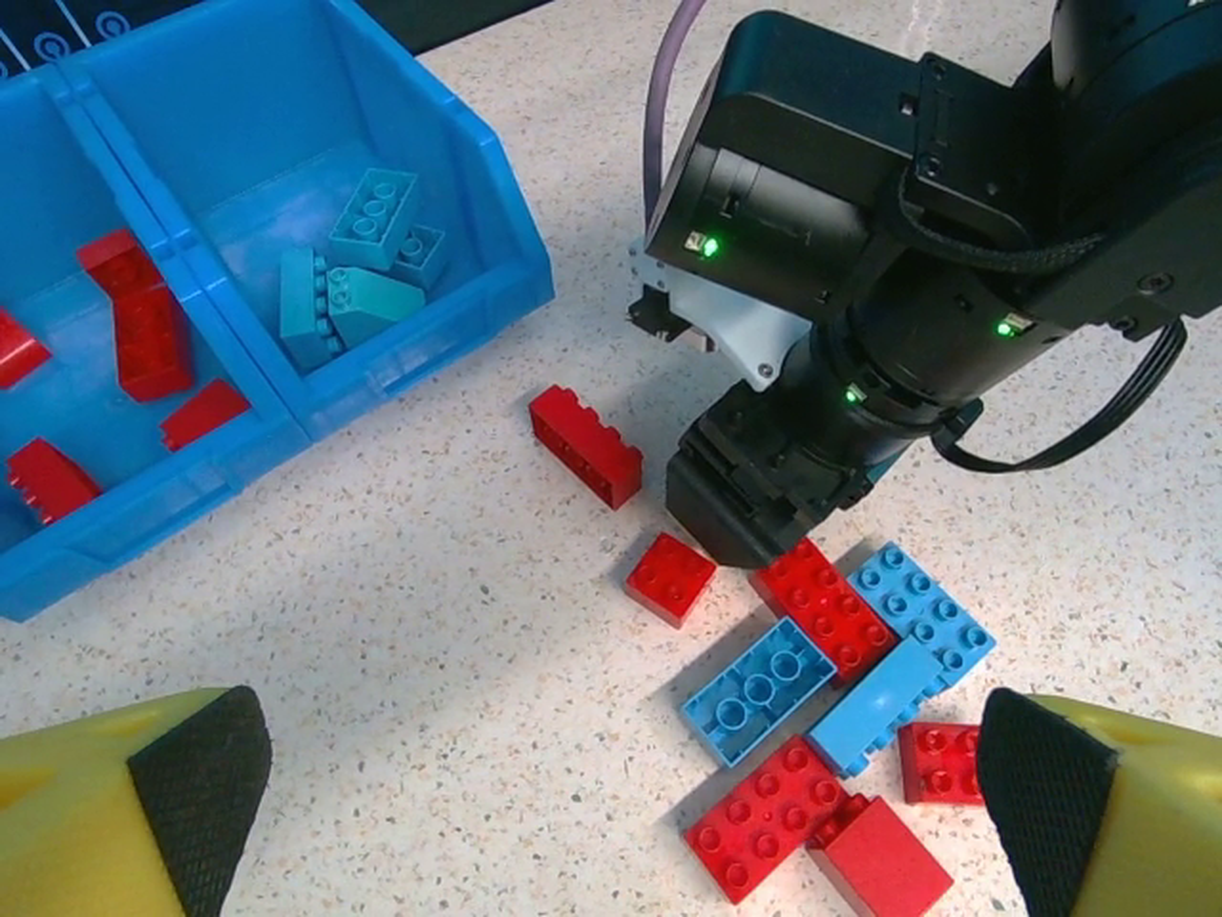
> Please tell me how long the red lego at 766,820 is. Use inches. Digits only.
2.4
